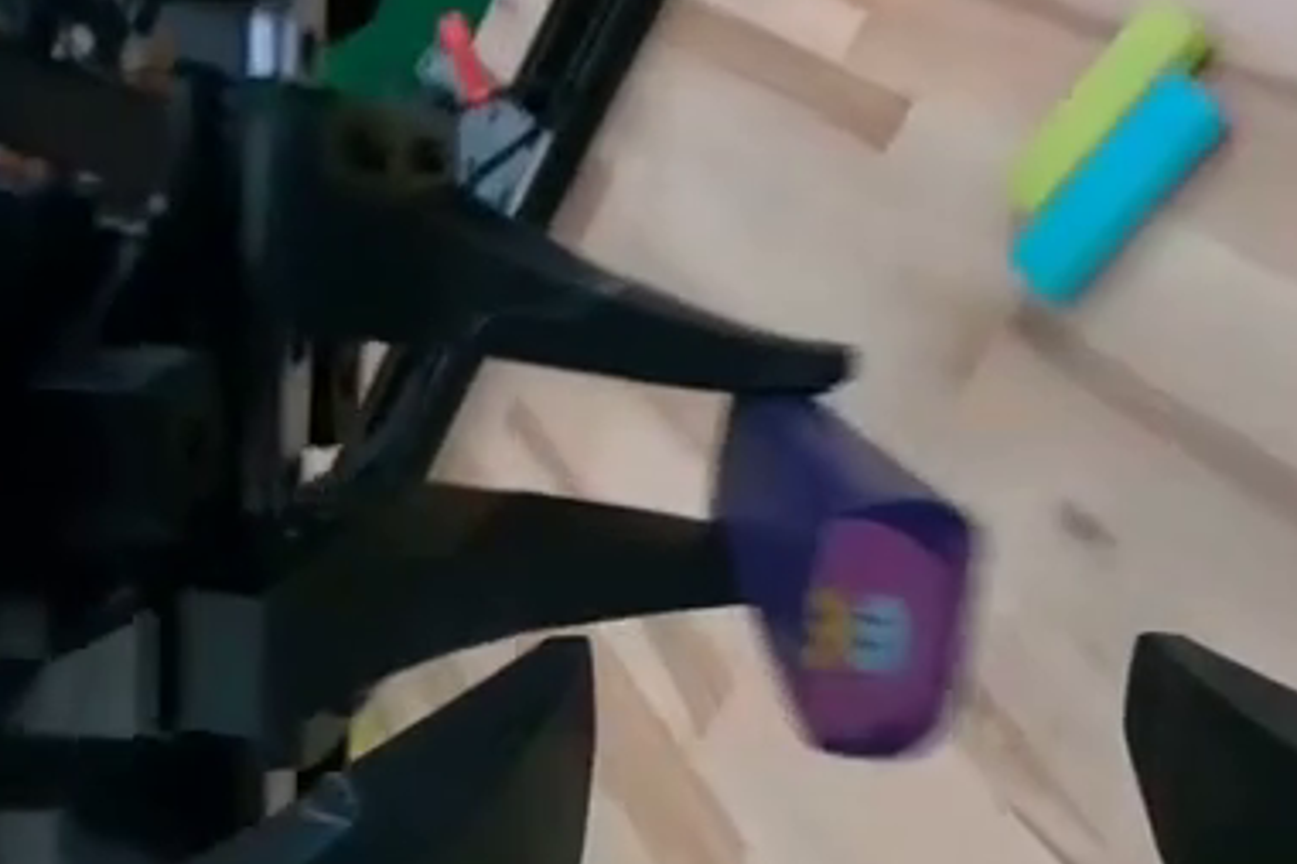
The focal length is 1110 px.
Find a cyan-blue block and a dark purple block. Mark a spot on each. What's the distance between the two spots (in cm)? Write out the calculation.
Cyan-blue block: pixel (1172, 131), depth ≈ 33.6 cm
Dark purple block: pixel (851, 541), depth ≈ 9.9 cm
Offset across the image ≈ 16.2 cm
Depth offset = 33.6 - 9.9 = 23.7 cm
Straight-line distance = √(offset across the image² + depth offset²) = √(16.2² + 23.7²) = 28.7 cm
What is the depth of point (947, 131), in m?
0.418
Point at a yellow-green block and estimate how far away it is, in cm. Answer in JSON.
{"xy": [1155, 49], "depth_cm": 34.6}
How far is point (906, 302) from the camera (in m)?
0.415
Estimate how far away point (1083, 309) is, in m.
0.362
